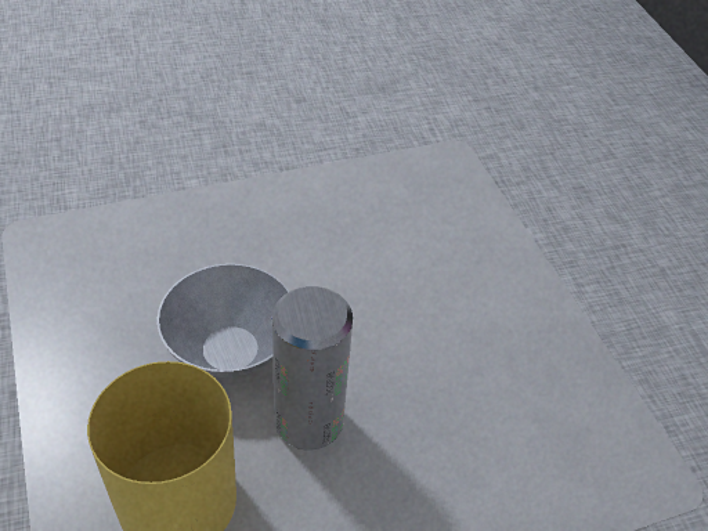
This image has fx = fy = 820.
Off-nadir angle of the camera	42°
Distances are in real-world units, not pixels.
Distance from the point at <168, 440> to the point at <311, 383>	12.9 centimeters
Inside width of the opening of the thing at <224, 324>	10.5 centimeters
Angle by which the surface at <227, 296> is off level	52°
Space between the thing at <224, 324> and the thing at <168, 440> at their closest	3.8 centimeters
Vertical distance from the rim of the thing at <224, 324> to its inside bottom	4.4 centimeters
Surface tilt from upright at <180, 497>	1°
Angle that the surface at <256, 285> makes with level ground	61°
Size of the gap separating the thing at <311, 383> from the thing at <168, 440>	4.3 centimeters
